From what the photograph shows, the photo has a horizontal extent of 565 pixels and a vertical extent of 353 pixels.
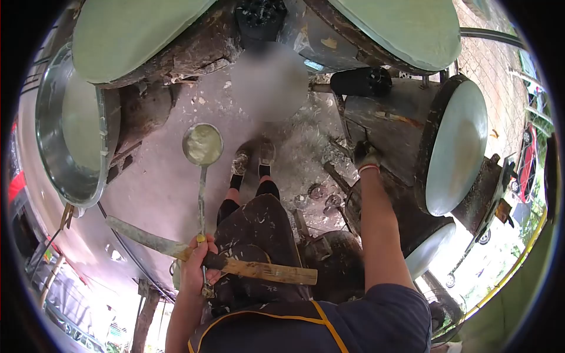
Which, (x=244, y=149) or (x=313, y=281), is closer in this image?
(x=313, y=281)

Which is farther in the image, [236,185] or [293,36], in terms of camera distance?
[236,185]

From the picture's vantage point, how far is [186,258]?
0.249 metres

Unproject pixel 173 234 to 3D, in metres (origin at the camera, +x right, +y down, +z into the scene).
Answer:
(-0.938, 0.466, 1.278)

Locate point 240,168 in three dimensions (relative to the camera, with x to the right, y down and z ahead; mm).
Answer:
(-256, -64, 1033)

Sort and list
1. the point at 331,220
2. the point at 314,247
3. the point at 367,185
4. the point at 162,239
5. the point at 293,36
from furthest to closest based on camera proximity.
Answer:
the point at 331,220 → the point at 314,247 → the point at 367,185 → the point at 293,36 → the point at 162,239

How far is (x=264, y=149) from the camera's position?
40.92 inches

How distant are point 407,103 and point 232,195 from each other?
33.82 inches

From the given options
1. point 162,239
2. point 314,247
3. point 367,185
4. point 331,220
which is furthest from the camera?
point 331,220

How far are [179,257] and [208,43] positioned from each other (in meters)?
0.434

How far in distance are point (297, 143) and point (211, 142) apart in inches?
30.43

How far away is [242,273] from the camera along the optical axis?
263 millimetres

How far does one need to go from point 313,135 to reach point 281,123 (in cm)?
21.0

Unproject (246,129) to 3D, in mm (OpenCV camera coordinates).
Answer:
(-221, -294, 1016)

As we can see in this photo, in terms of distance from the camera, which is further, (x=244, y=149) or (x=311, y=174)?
(x=311, y=174)

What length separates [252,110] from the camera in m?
0.960

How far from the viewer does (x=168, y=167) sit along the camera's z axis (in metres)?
1.035

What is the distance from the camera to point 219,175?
1077 millimetres

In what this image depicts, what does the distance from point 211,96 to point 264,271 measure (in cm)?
95.2

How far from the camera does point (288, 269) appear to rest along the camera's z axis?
28.4 centimetres

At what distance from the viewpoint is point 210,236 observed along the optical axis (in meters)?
0.299

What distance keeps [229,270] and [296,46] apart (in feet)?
1.772

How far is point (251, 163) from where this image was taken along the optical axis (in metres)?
1.057
